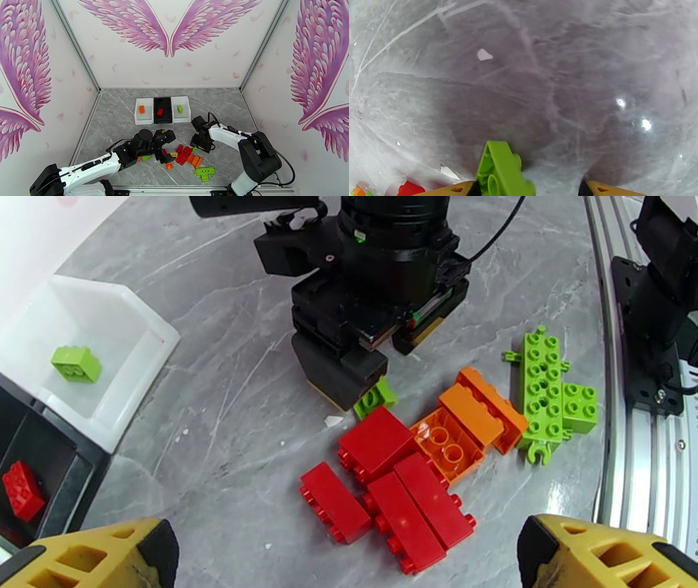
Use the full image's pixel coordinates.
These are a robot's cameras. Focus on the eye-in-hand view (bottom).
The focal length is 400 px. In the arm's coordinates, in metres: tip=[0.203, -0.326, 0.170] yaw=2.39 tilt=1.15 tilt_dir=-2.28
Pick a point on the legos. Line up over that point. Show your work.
Legos: at (399, 494)
Spot straight below the gripper: (373, 585)
Gap right in the image: about 0.017 m
Gap up in the image: about 0.053 m
Image right, in the arm's axes = (cos(yaw), sin(yaw)) = (cos(2.39), sin(2.39)) = (-0.731, 0.683)
Image up, in the arm's axes = (-sin(yaw), cos(yaw)) = (-0.683, -0.731)
Move = gap right * image right + gap up * image up = 0.017 * (-0.731, 0.683) + 0.053 * (-0.683, -0.731) = (-0.049, -0.027) m
Target = tip + move = (0.203, -0.326) + (-0.049, -0.027) = (0.154, -0.353) m
Length of the move = sqrt((-0.049)^2 + (-0.027)^2) = 0.056 m
Lined up to begin with (within 0.02 m)? 0.056 >= 0.02, so no
